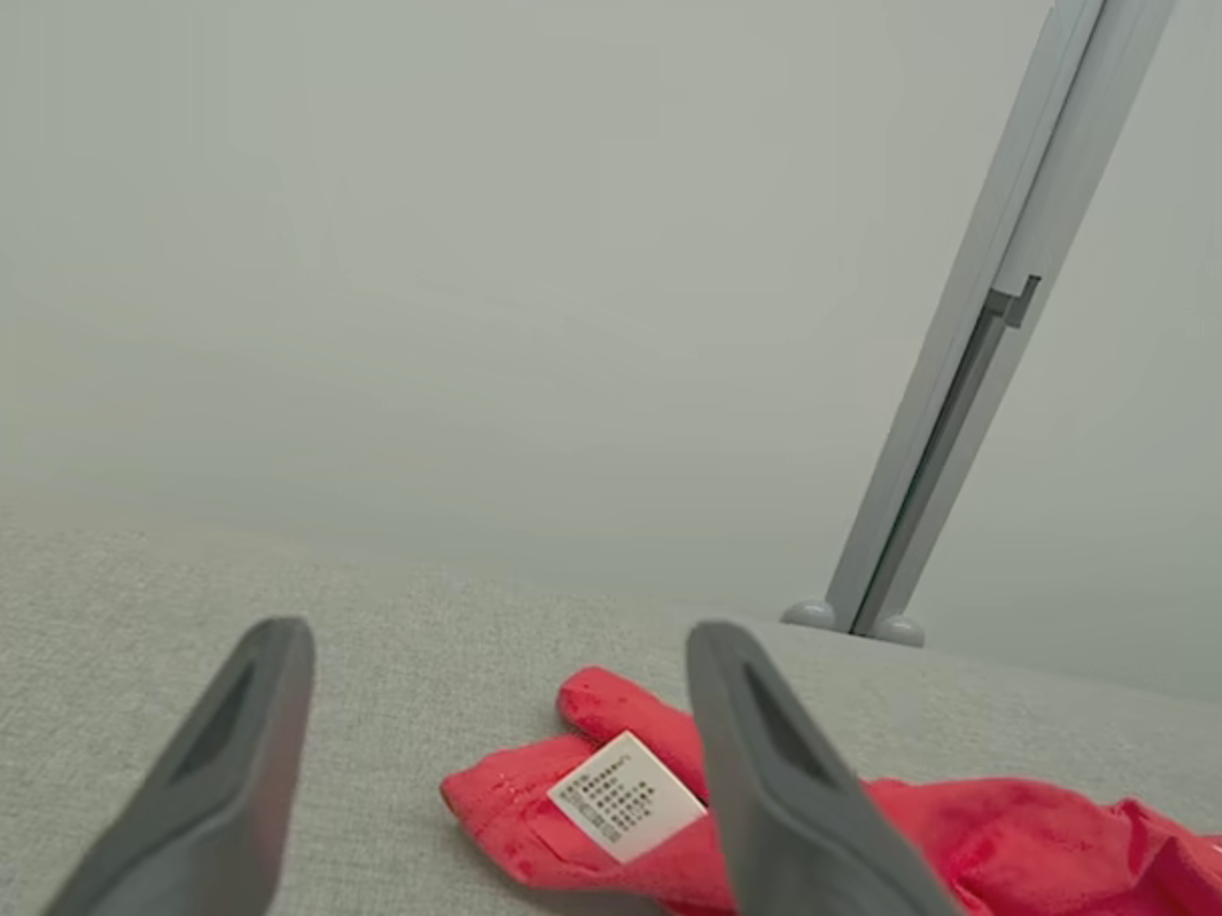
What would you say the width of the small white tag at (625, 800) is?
2.9 centimetres

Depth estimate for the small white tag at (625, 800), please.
24.5 centimetres

